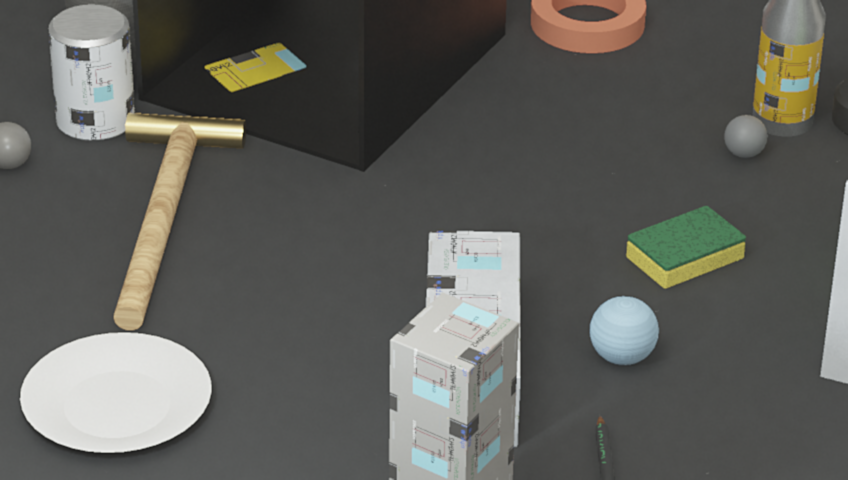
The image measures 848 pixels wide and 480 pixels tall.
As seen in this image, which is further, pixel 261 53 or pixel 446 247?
pixel 261 53

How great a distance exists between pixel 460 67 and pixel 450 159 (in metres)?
0.144

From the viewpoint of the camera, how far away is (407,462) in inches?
72.94

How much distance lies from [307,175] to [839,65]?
1.836 ft

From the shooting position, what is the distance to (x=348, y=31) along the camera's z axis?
8.322 feet

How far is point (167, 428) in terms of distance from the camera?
2016 mm

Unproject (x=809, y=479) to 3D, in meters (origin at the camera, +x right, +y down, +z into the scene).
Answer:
(0.305, 0.189, 1.994)

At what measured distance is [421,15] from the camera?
2352 mm

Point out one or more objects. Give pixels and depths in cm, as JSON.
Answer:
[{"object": "hammer", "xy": [166, 195], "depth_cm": 226.1}, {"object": "plate", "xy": [115, 392], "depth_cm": 206.5}]

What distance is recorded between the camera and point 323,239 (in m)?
2.252

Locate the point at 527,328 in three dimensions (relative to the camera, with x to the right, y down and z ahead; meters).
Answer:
(0.088, 0.075, 2.149)

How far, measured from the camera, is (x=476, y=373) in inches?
70.13

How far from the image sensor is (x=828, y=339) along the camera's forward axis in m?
2.076

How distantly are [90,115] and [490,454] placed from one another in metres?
0.677

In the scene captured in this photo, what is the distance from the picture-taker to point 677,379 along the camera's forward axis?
209.5cm

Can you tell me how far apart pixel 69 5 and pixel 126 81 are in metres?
0.117

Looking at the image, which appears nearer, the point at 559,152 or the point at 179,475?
the point at 179,475

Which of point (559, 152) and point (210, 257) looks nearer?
point (210, 257)
